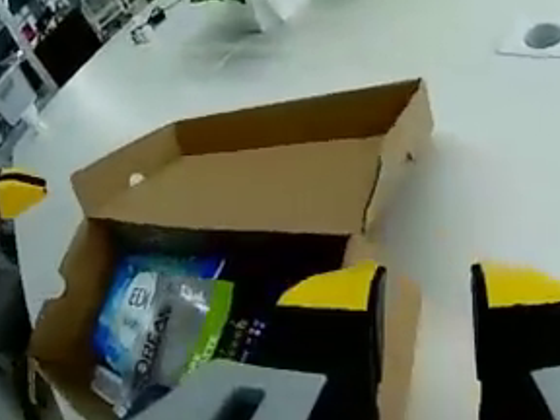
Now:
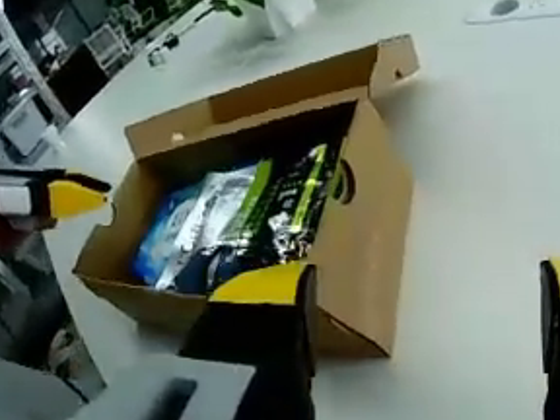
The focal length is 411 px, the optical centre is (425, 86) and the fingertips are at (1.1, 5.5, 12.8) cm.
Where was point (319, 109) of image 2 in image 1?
[292, 226]
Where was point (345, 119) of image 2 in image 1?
[330, 250]
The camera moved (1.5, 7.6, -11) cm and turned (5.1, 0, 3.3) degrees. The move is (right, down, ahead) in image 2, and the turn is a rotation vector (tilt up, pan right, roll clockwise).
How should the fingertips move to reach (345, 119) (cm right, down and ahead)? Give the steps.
Same point in image 1: (330, 250)
Lens distortion: large, but it has little effect on this depth
Without the rotation = (330, 250) rotated by (-5.1, 0, -3.3) degrees = (337, 300)
Disparity in y = 300 − 119 = 181 px
Pixels from centre = 300 − 86 = 214 px
Depth = (focal length × move down − pixels from centre × move ahead) ÷ disparity = (411 × 7.6 − 214 × (-11)) ÷ 181 = (3123.6 − (-2354)) ÷ 181 = 5477.6 ÷ 181 = 30.3 cm
Right of the camera = (x − centre x) × depth ÷ focal length = (345 − 425) × 30.3 ÷ 411 = -5.9 cm
Down from the camera = (y − centre y) × depth ÷ focal length = (119 − 86) × 30.3 ÷ 411 = 2.4 cm
Offset = (right, down, depth) − fingertips = (-5.9, 2.4, 30.3) − (1.1, 5.5, 12.8) = (-7.0, -3.1, 17.5) cm
Between the fingers? no
